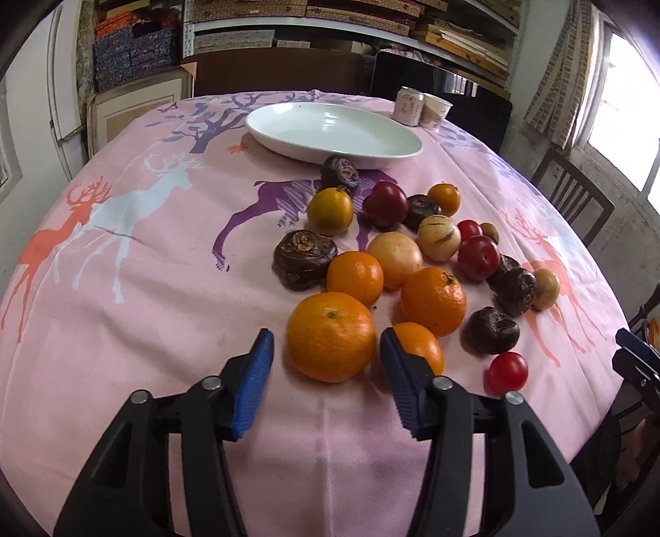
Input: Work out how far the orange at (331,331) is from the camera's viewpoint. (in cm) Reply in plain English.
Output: The range from the camera to the orange at (331,331) is 11.1 centimeters.
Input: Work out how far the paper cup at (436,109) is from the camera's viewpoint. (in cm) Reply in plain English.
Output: The range from the camera to the paper cup at (436,109) is 46.1 centimeters.
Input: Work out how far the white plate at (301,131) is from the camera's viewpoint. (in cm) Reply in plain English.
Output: The range from the camera to the white plate at (301,131) is 35.1 centimeters.
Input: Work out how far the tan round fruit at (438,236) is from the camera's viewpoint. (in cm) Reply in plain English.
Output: The range from the camera to the tan round fruit at (438,236) is 18.9 centimeters.
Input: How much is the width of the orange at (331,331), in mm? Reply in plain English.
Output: To fit around the orange at (331,331), the fingers should spread 43 millimeters.
